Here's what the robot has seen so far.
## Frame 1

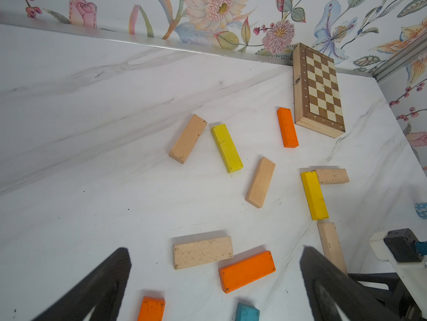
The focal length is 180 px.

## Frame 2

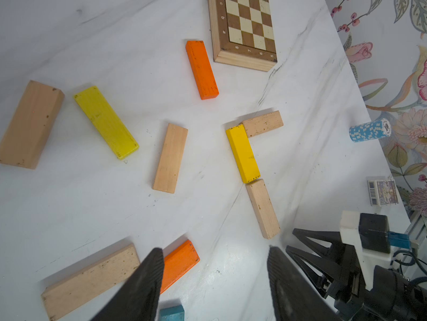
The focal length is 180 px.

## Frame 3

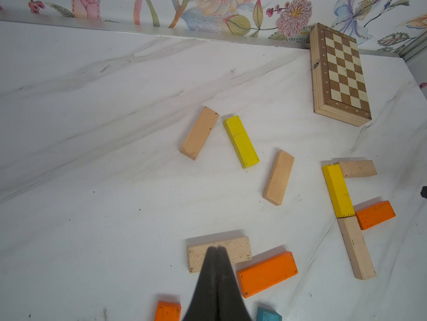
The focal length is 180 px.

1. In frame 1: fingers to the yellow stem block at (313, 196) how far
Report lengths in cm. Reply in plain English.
Distance from the fingertips to the yellow stem block at (313, 196): 32.7 cm.
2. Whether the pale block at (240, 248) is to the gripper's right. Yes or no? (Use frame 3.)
yes
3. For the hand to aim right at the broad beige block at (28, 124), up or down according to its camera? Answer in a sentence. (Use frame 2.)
In the wrist camera image, pointing straight at the broad beige block at (28, 124) requires the gripper to move up.
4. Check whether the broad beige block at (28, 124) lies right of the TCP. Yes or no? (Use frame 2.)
no
